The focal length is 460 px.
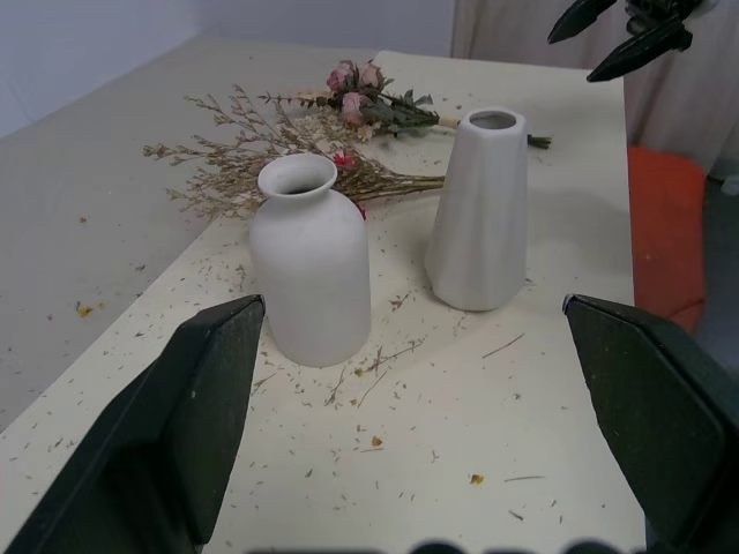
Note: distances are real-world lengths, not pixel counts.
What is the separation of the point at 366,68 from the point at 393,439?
45.5 cm

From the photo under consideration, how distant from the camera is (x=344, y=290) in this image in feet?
0.928

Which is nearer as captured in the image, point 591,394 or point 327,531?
point 591,394

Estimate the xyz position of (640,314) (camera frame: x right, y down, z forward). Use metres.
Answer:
(0.050, 0.006, 0.084)

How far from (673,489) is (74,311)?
422 millimetres

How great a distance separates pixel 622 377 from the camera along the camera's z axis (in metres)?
0.082

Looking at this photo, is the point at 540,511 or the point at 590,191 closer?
the point at 540,511

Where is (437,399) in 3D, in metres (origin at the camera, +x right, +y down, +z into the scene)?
(0.046, 0.081, 0.307)

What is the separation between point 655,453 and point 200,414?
0.238 feet

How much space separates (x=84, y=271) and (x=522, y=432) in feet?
1.275

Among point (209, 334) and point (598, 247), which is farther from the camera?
point (598, 247)

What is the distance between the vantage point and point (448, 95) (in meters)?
0.651

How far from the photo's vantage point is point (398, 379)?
320 mm

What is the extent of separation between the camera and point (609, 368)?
0.087m

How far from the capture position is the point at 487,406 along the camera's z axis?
30.1cm

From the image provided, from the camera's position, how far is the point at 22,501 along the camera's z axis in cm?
26.7

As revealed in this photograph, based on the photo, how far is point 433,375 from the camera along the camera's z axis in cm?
32.0

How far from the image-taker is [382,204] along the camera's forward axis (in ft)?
1.525

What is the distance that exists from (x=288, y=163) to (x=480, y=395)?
7.77 inches

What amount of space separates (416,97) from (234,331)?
24.91 inches

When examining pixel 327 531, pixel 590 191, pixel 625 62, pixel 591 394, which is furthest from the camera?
pixel 590 191

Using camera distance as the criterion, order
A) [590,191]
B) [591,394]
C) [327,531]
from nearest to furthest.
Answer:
1. [591,394]
2. [327,531]
3. [590,191]

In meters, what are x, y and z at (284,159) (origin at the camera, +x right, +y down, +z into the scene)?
(-0.051, -0.074, 0.278)
